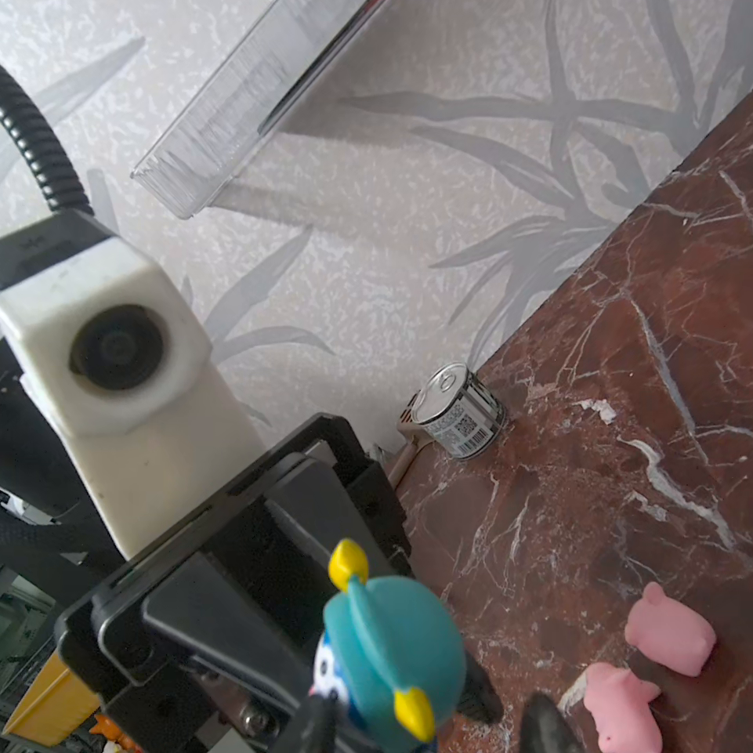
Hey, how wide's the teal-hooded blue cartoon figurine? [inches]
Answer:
1 in wide.
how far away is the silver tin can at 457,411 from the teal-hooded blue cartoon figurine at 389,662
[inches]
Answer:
The distance is about 17 in.
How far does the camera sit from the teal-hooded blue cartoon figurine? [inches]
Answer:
Approximately 4 in.
